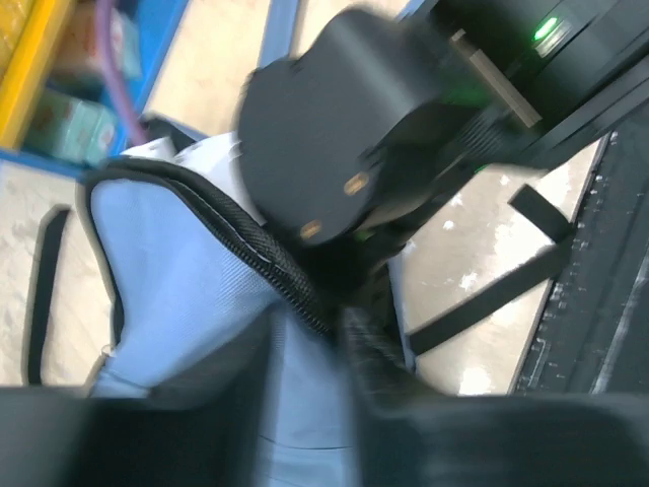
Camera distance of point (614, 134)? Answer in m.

Roughly 0.371 meters.

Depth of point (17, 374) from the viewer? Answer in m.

Depth: 0.520 meters.

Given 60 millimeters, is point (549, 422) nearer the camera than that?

Yep

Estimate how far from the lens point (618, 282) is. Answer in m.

0.363 meters, roughly.

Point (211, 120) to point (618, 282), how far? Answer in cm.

approx 46.5 centimeters

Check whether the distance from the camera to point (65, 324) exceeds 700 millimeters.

Nope

